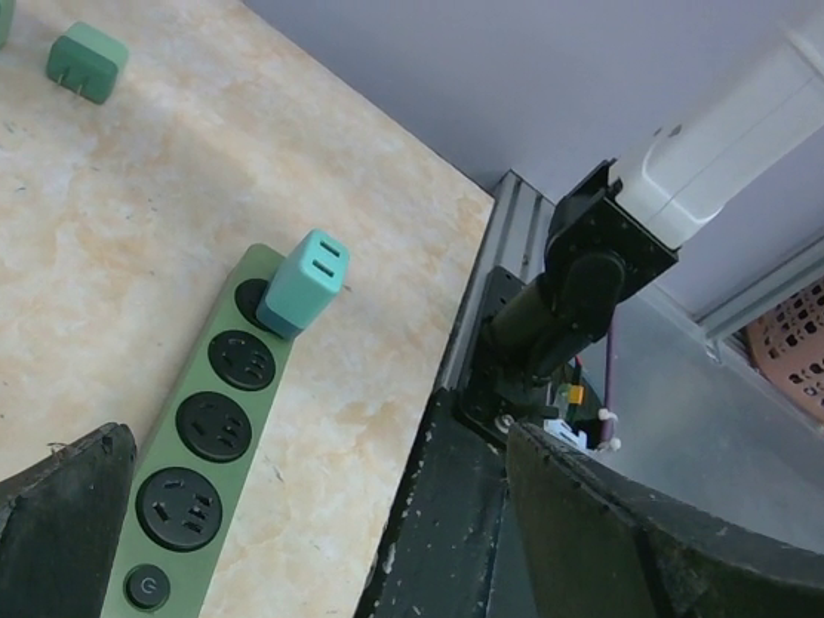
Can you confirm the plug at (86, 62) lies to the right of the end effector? No.
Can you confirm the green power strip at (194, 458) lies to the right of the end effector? No.
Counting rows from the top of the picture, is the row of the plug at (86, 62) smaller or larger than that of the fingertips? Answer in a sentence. The row number is smaller for the plug at (86, 62).
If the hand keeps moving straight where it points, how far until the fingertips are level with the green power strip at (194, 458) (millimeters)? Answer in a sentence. The along-axis distance from the fingertips to the green power strip at (194, 458) works out to 65mm.
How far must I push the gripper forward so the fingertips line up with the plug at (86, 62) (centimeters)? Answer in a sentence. Measured along the approach axis, the fingertips are short of the plug at (86, 62) by 33.1cm.
